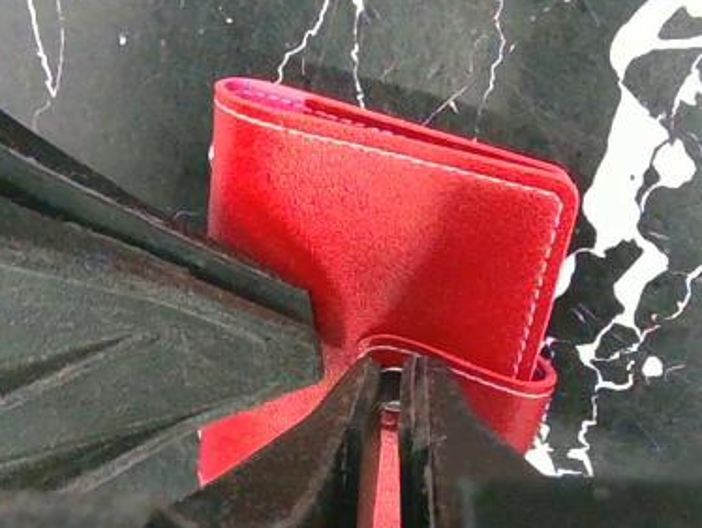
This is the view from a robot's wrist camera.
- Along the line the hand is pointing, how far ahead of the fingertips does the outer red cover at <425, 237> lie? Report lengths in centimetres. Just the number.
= 1.4
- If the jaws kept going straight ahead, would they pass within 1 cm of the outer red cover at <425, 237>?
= no
